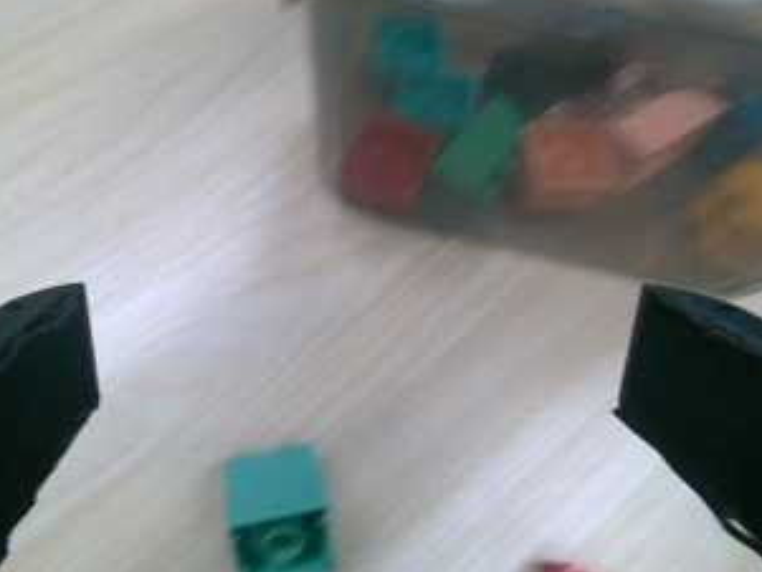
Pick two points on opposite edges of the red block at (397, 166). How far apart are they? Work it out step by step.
Actual size ≈ 2.8 cm
Edges: (353, 147), (423, 177)
Size in pixels = √((423 - 353)² + (177 - 147)²) = 76 px
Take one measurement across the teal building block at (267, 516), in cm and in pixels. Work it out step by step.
Actual size ≈ 3.0 cm
Edges: (229, 521), (325, 510)
Size in pixels = √((325 - 229)² + (521 - 510)²) = 97 px
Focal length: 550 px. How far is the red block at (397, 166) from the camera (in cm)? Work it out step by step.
Distance from the camera = focal length · actual size / size in pixels = 550 · 2.8 / 76 = 20.3 cm
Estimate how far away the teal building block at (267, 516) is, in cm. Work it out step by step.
Distance from the camera = focal length · actual size / size in pixels = 550 · 3.0 / 97 = 17.0 cm
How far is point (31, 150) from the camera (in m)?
0.256
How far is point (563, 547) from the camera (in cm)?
19.1
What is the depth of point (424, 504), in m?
0.197
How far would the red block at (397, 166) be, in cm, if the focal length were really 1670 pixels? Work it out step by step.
Distance from the camera = focal length · actual size / size in pixels = 1670 · 2.8 / 76 = 61.5 cm
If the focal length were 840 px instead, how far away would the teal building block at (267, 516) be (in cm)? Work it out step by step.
Distance from the camera = focal length · actual size / size in pixels = 840 · 3.0 / 97 = 26.0 cm
